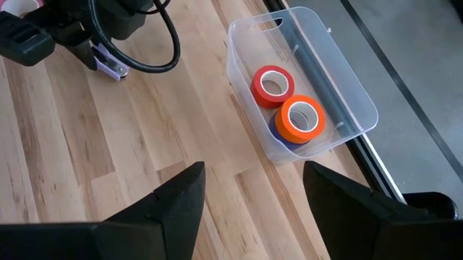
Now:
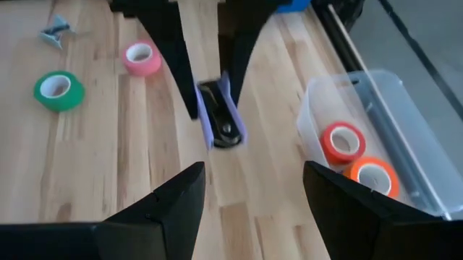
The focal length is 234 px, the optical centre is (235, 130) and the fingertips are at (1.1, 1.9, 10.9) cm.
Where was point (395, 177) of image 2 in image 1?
[322, 111]
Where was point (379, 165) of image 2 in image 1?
[307, 102]
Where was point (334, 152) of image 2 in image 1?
[265, 95]
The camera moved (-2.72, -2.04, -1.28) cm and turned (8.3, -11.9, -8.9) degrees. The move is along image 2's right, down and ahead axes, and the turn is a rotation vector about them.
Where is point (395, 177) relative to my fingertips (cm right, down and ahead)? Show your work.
In image 1: (322, 111)
Lens distortion: small, but the shift is too small to rely on once the turn is undone
Estimated depth ≈ 29.3 cm
Right of the camera ≈ 20.2 cm
Down from the camera ≈ 5.9 cm
Offset = (right, down, depth) - fingertips = (20.2, 5.9, 29.3) - (1.1, 1.9, 10.9) = (19.1, 4.0, 18.4) cm
Would closing now pinch that exact spot? no
